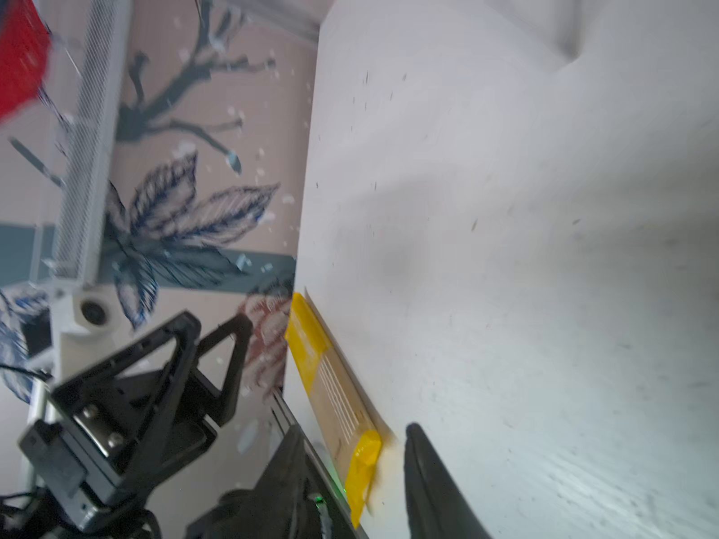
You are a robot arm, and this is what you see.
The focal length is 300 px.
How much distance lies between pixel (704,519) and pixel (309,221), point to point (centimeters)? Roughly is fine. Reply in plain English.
distance from pixel (704,519) to pixel (309,221) is roughly 52 cm
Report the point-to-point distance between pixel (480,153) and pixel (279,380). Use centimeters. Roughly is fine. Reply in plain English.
A string stretched from pixel (480,153) to pixel (279,380) would measure 60 cm.
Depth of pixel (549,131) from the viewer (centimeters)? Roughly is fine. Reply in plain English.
Pixel (549,131) lies at roughly 18 cm from the camera.
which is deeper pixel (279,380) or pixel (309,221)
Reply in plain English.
Seen from the camera, of pixel (279,380) and pixel (309,221) the further one is pixel (279,380).
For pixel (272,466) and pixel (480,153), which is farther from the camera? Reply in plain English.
Between pixel (480,153) and pixel (272,466), the one that lies farther from the camera is pixel (480,153).
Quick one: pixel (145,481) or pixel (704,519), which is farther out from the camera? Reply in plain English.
Of pixel (704,519) and pixel (145,481), the more distant from the viewpoint is pixel (145,481).
